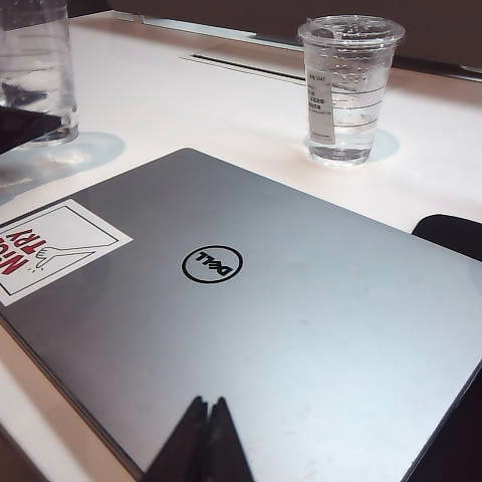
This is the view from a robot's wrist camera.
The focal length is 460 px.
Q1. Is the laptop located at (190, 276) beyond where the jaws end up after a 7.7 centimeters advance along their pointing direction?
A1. Yep.

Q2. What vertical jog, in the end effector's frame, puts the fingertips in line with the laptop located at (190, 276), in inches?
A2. Down by 3.5 inches.

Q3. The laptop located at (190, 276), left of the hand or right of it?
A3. Left.

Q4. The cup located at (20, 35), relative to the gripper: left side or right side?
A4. Left.

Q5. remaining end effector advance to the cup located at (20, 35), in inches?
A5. 12.8 inches.

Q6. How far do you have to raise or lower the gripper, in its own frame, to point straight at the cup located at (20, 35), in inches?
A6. Up by 1.2 inches.

